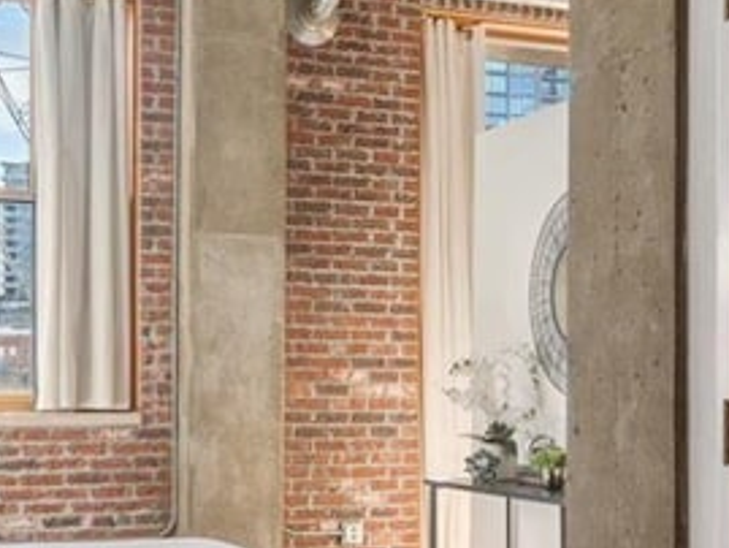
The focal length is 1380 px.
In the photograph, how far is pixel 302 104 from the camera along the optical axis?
286 inches

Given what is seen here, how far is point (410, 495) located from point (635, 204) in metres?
4.51

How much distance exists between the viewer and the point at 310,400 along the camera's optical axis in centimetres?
720

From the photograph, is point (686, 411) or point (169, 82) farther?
point (169, 82)

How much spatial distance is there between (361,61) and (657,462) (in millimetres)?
4821

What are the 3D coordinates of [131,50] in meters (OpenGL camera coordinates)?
(-1.14, 1.09, -6.93)

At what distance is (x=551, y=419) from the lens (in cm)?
598

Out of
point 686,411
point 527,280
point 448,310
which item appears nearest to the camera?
point 686,411

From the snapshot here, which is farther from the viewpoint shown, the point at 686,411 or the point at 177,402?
the point at 177,402

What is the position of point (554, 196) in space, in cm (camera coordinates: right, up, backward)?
(83, 33, -607)

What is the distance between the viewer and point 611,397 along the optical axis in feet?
10.2

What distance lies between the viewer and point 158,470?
22.3 ft

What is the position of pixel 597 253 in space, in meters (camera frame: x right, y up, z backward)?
(0.54, 0.05, -3.21)

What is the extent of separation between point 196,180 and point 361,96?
1.11 m

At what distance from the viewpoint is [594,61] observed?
128 inches

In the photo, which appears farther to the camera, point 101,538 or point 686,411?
point 101,538

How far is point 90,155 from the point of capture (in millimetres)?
6738

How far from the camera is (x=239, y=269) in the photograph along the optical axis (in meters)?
6.84

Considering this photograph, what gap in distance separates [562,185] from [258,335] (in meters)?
1.75

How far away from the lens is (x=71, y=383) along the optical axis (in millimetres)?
6601

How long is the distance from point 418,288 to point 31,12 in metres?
2.41

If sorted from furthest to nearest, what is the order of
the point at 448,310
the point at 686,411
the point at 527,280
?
1. the point at 448,310
2. the point at 527,280
3. the point at 686,411

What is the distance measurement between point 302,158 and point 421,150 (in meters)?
0.68
